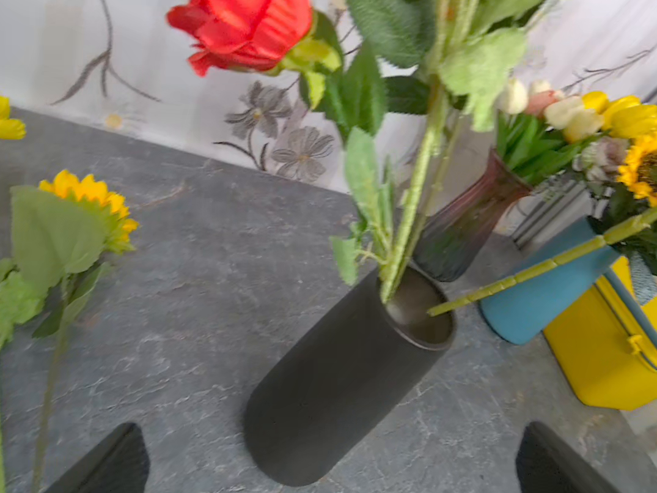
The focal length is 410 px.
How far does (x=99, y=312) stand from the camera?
38.7 cm

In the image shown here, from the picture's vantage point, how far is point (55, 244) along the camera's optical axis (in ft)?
1.171

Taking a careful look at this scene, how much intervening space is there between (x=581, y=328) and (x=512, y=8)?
2.115 feet

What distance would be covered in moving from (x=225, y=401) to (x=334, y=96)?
11.83 inches

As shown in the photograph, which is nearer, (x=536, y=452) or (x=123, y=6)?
(x=536, y=452)

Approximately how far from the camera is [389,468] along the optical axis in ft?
1.439

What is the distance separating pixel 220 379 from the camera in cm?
40.5

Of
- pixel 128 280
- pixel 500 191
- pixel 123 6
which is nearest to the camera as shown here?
pixel 128 280

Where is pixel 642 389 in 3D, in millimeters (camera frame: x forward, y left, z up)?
(655, -486, -204)

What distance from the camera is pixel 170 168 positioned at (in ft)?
1.776

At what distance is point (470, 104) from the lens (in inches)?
6.96

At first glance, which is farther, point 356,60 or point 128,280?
point 128,280

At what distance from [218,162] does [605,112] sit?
0.512 metres

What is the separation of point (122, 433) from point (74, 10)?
528mm

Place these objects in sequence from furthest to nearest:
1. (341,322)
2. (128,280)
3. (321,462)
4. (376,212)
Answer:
(128,280) > (321,462) > (341,322) > (376,212)

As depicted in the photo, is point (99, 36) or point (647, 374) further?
point (647, 374)

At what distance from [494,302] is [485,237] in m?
0.106

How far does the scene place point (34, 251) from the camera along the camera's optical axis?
35.0 centimetres

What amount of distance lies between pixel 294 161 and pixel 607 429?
2.090 ft

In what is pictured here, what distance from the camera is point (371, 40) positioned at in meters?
0.206

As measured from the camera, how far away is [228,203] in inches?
21.86

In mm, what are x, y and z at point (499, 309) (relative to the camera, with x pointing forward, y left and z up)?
(663, -271, -90)

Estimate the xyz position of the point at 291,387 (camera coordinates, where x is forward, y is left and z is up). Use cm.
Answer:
(32.4, 2.8, -9.9)
